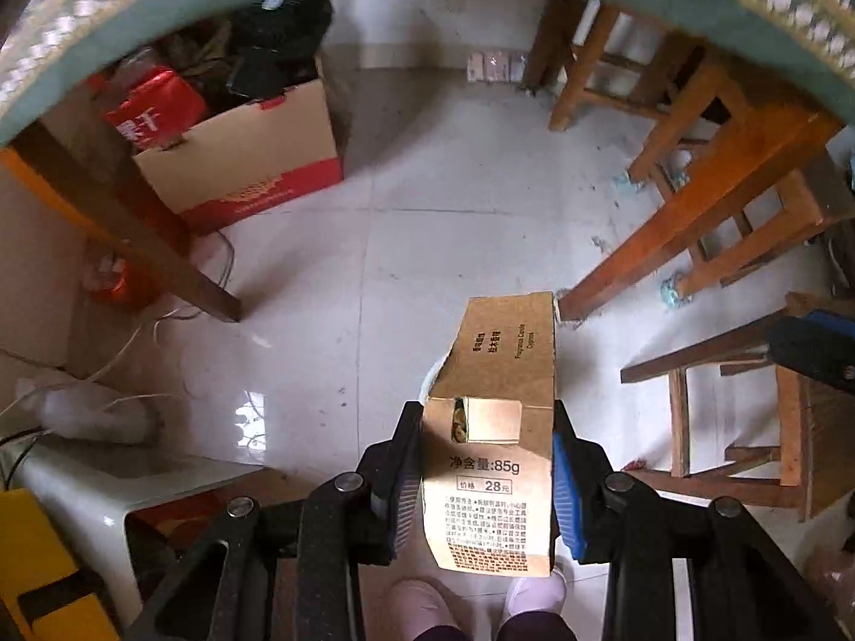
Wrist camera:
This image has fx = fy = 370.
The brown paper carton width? around 36 mm
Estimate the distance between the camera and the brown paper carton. around 95 mm
